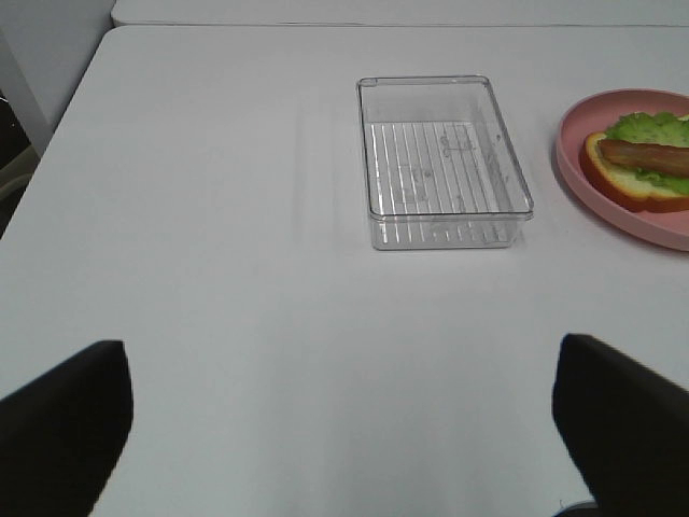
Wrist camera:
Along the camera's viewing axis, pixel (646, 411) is 9.0 centimeters out.
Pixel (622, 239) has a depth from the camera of 47.0 centimeters.
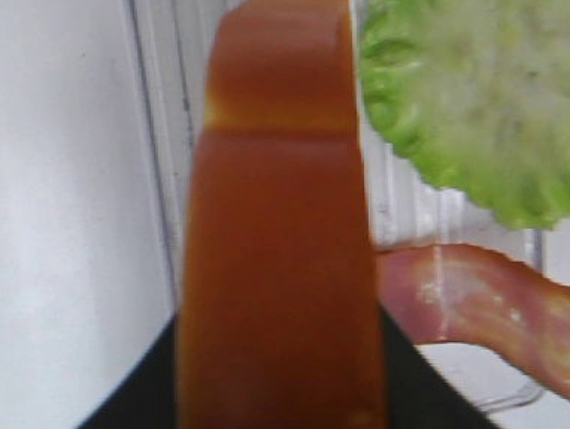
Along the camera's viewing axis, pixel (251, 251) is 6.9 centimeters out.
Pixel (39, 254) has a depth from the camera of 27.8 centimeters.
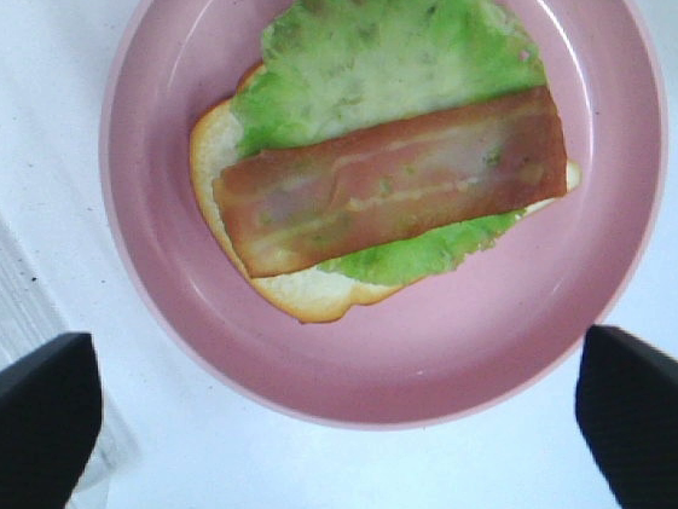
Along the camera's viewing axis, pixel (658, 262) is 27.9 centimeters out.
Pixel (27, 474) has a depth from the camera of 9.7 centimeters.
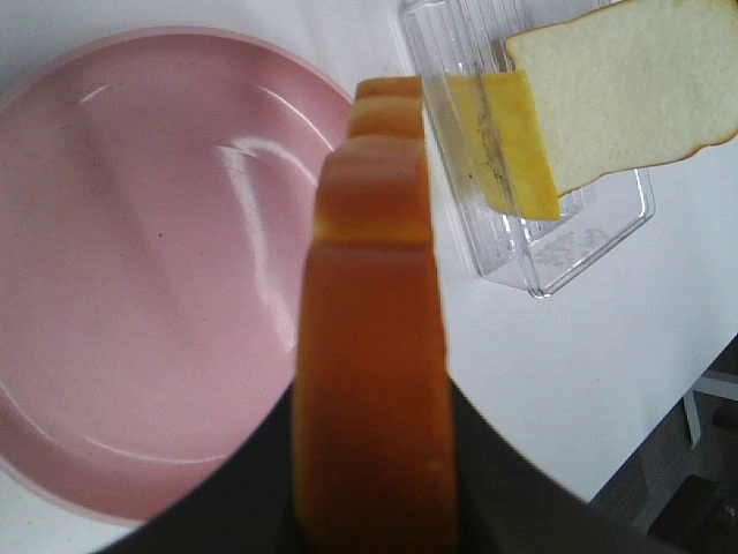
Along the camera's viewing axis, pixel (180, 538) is 6.1 centimeters out.
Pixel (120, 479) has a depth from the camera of 23.6 centimeters.
